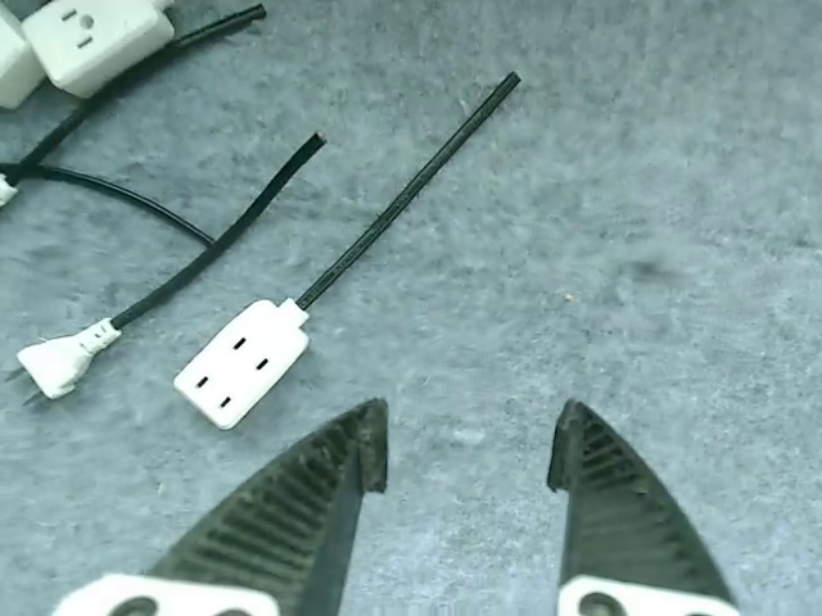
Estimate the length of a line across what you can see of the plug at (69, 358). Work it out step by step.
Real size ≈ 3.9 cm
Opposite edges: (33, 377), (121, 333)
Size in pixels = √((121 - 33)² + (377 - 333)²) = 98 px
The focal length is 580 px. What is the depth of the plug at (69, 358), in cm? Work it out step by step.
Depth = focal length · real size / size in pixels = 580 · 3.9 / 98 = 23.1 cm
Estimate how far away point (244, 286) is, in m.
0.246
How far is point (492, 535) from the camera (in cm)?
25.1
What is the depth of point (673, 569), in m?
0.082
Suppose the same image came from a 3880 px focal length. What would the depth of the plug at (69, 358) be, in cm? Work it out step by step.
Depth = focal length · real size / size in pixels = 3880 · 3.9 / 98 = 154.4 cm
